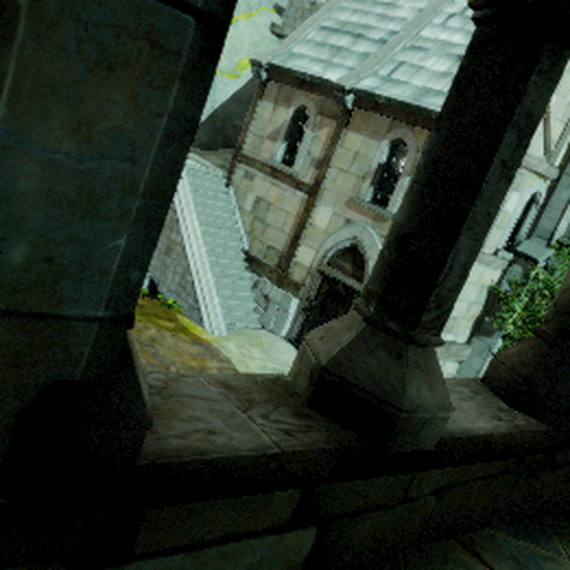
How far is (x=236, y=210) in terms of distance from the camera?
916 inches

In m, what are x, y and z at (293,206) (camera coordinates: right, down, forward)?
(0.19, -2.40, 21.55)

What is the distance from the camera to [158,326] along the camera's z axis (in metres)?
18.6

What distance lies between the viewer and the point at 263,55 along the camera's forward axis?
22511 mm

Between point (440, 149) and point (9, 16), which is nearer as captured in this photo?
point (9, 16)

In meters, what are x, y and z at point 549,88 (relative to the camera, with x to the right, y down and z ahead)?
(0.58, -0.43, 1.61)

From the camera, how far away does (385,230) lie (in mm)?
19130

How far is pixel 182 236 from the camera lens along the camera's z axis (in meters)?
20.9

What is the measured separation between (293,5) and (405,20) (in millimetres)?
9395

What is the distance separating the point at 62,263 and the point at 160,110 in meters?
0.24

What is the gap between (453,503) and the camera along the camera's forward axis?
6.83 feet

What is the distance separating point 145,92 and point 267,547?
1.06 m

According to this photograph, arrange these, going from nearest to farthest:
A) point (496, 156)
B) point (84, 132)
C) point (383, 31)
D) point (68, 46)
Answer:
point (68, 46) → point (84, 132) → point (496, 156) → point (383, 31)

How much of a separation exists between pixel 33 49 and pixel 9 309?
326mm

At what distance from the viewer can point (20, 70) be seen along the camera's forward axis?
2.54 feet

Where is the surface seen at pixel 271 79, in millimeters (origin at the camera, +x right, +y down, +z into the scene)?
(-503, -6545, 22471)

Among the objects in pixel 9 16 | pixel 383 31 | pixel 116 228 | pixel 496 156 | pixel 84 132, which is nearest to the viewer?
pixel 9 16

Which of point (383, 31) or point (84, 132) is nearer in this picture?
point (84, 132)

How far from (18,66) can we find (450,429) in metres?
1.55

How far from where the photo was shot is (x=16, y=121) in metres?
0.79

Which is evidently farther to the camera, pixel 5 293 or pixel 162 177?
pixel 162 177

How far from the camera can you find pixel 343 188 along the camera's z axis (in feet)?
66.5

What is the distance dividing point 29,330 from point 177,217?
20.6 metres
